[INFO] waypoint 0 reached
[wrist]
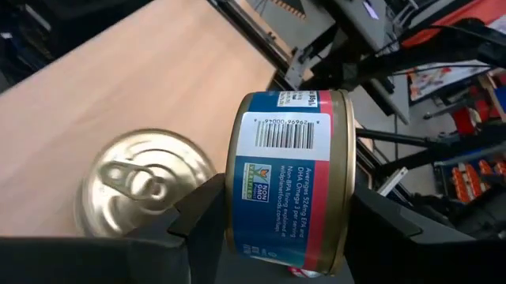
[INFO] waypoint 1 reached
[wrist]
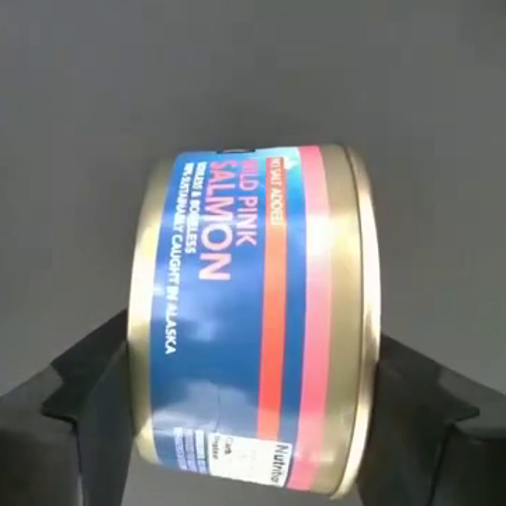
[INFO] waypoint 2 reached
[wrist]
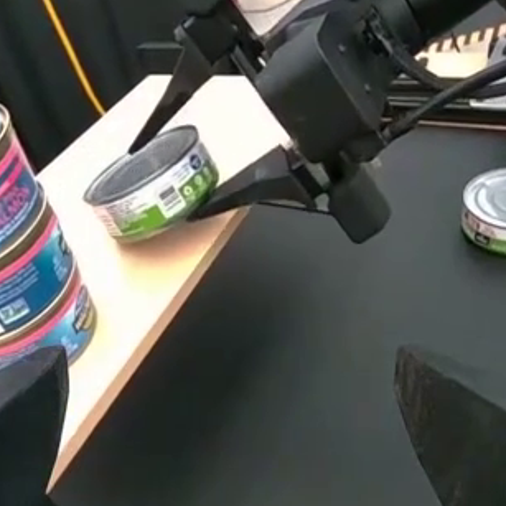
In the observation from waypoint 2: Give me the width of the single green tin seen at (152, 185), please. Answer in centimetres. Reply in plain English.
From the image, the width of the single green tin seen at (152, 185) is estimated at 7.7cm.
